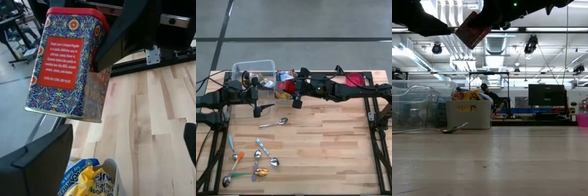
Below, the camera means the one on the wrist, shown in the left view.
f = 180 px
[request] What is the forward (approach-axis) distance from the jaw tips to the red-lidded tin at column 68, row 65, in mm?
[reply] 26
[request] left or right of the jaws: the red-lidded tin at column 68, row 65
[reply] left
